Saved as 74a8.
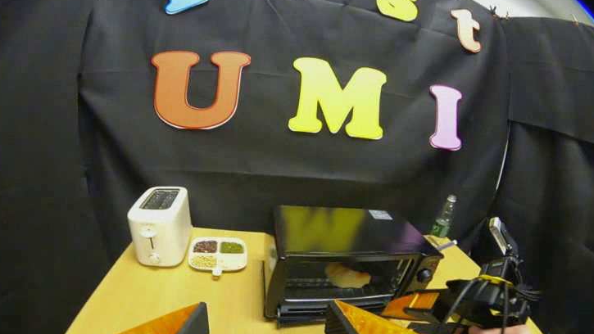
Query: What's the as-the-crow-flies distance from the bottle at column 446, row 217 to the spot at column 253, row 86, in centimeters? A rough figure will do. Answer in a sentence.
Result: A straight line from the bottle at column 446, row 217 to the spot at column 253, row 86 would be 76 cm long.
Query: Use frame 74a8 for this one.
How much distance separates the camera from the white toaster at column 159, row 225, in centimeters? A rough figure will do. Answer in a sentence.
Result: The white toaster at column 159, row 225 has a depth from the camera of 49 cm.
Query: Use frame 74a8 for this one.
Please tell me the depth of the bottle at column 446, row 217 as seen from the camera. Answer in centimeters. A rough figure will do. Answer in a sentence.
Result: The image puts the bottle at column 446, row 217 at a depth of 72 cm.
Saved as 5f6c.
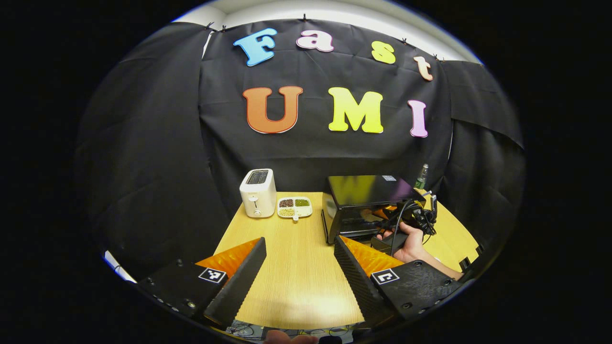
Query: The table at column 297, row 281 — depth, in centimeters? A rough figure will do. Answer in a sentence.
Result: The z-distance from the camera to the table at column 297, row 281 is 33 cm.
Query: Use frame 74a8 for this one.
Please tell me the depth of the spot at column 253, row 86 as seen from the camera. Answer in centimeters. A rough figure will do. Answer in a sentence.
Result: Along the camera's viewing axis, the spot at column 253, row 86 is 77 cm out.
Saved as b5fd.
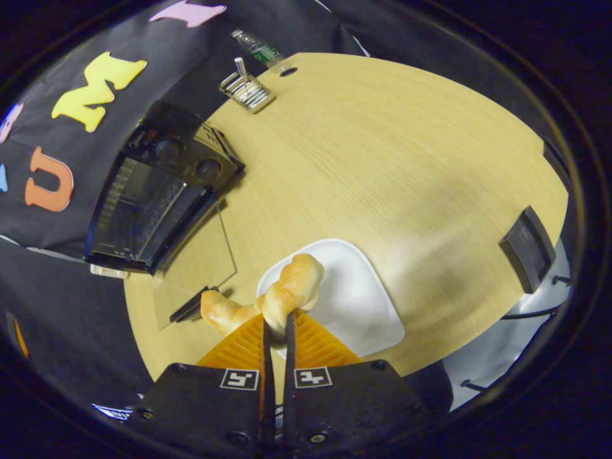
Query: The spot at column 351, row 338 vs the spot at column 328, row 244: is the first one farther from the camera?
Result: no
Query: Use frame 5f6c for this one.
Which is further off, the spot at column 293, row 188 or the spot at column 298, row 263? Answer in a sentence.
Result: When the spot at column 293, row 188 and the spot at column 298, row 263 are compared by camera distance, the farther is the spot at column 293, row 188.
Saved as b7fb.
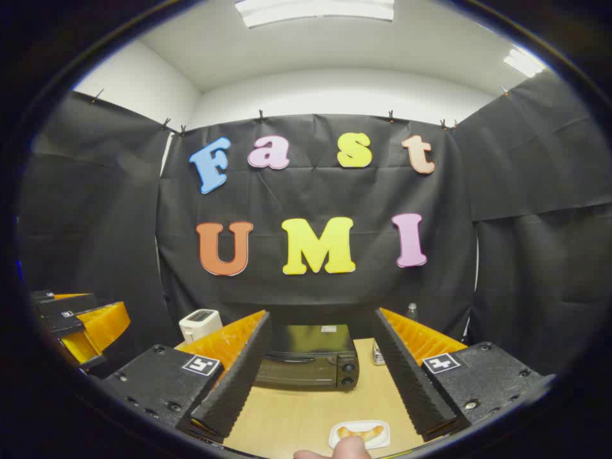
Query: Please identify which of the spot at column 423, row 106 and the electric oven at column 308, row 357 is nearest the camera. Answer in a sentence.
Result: Of the two, the spot at column 423, row 106 and the electric oven at column 308, row 357, the one nearest the camera is the electric oven at column 308, row 357.
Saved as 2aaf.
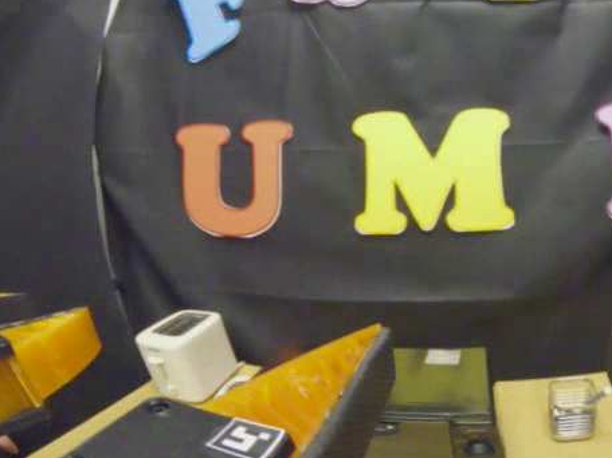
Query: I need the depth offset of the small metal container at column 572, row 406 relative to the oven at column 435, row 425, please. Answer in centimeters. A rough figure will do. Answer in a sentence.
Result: Along the viewing axis, the small metal container at column 572, row 406 lies beyond the oven at column 435, row 425 by 10 cm.
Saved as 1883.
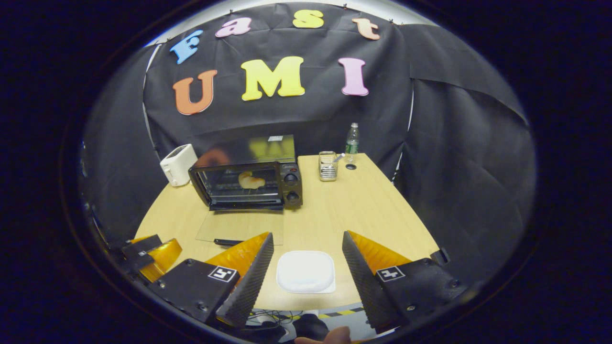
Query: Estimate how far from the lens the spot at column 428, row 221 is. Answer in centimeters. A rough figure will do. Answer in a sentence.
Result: Looking through the camera, the spot at column 428, row 221 is about 74 cm away.
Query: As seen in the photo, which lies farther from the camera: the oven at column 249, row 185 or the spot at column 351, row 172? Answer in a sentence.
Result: Ranking the oven at column 249, row 185 and the spot at column 351, row 172 by depth, the farther comes out as the spot at column 351, row 172.
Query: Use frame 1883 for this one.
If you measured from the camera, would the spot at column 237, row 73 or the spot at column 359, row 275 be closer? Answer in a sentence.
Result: Of the spot at column 237, row 73 and the spot at column 359, row 275, the one in front from the camera's view is the spot at column 359, row 275.
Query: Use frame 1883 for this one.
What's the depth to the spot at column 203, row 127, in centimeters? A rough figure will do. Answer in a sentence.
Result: Relative to the camera, the spot at column 203, row 127 sits at a depth of 74 cm.
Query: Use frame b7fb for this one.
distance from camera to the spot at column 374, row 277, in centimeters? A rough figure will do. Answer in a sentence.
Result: The spot at column 374, row 277 sits 96 cm from the camera.
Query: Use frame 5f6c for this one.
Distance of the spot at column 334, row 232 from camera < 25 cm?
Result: no
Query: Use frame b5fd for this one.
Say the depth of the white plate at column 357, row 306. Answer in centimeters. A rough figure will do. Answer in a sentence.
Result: Looking through the camera, the white plate at column 357, row 306 is about 17 cm away.
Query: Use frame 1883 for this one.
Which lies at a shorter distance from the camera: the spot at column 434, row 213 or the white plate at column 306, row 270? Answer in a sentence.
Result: Comparing how far the spot at column 434, row 213 and the white plate at column 306, row 270 are from the camera, the nearer is the white plate at column 306, row 270.
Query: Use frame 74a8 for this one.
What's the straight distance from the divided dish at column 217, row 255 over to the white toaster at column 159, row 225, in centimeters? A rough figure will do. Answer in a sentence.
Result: As the crow flies, the divided dish at column 217, row 255 to the white toaster at column 159, row 225 is 18 cm.
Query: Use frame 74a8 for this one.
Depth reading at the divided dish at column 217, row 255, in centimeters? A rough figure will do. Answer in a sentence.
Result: From the look of it, the divided dish at column 217, row 255 is 59 cm from the camera.
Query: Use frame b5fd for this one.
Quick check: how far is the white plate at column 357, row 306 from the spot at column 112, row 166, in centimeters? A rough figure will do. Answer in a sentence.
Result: The distance from the white plate at column 357, row 306 to the spot at column 112, row 166 is 35 cm.
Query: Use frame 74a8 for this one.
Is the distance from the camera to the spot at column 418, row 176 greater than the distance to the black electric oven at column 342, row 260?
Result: yes
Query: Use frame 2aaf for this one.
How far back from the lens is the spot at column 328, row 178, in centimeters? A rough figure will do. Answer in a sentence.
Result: In camera coordinates, the spot at column 328, row 178 has a depth of 100 cm.
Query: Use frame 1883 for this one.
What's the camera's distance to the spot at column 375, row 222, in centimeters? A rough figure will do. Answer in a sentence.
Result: The spot at column 375, row 222 lies at roughly 42 cm from the camera.
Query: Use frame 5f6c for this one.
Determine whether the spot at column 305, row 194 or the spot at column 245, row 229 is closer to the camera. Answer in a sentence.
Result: In the depth comparison of the spot at column 305, row 194 and the spot at column 245, row 229, the closer one is the spot at column 245, row 229.
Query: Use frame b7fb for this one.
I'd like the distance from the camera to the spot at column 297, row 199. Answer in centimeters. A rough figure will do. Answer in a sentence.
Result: The camera sees the spot at column 297, row 199 at a depth of 105 cm.
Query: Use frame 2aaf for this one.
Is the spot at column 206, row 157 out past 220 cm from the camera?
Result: no
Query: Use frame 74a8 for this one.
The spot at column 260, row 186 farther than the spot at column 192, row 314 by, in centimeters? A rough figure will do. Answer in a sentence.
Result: The depth of the spot at column 260, row 186 exceeds that of the spot at column 192, row 314 by 73 cm.
